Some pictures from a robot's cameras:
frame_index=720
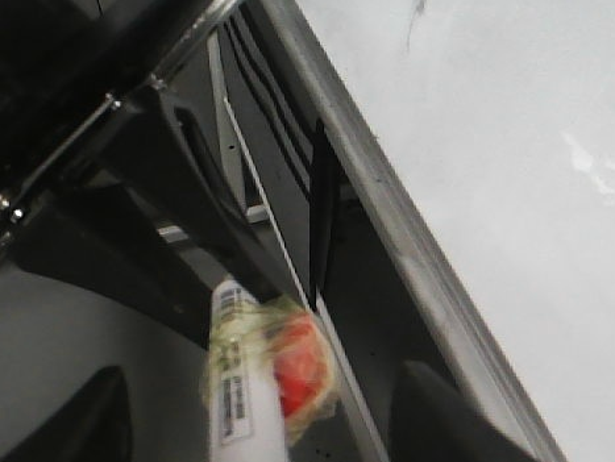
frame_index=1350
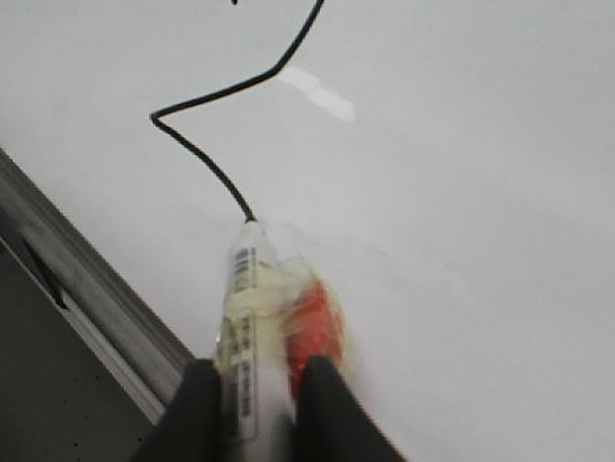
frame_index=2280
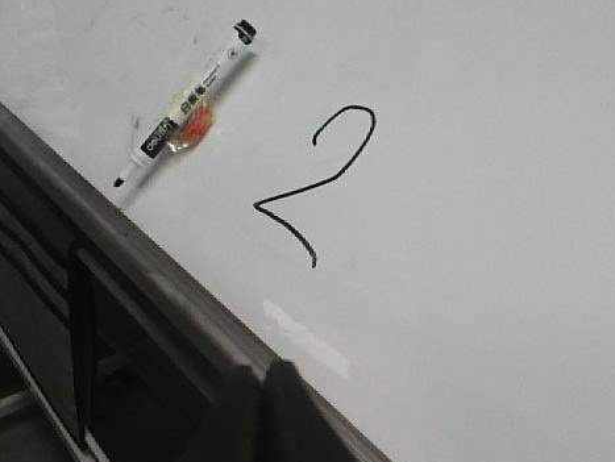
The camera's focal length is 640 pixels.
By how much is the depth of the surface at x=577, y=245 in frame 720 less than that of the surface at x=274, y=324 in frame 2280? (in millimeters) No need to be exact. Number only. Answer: 103
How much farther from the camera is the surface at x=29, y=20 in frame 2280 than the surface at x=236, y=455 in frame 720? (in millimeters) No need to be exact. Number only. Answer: 496
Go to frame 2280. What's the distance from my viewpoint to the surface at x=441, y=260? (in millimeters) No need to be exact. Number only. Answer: 311
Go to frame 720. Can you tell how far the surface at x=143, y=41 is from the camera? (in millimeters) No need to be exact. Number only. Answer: 167
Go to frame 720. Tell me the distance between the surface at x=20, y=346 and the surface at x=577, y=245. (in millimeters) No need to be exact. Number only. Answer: 1123
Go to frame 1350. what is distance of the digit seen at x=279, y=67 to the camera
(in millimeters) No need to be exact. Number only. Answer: 204
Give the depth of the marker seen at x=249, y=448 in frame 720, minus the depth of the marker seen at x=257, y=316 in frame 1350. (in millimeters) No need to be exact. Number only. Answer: -38
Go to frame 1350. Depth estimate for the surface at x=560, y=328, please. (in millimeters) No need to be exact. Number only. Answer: 164
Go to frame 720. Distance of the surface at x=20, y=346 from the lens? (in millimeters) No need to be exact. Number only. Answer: 1152
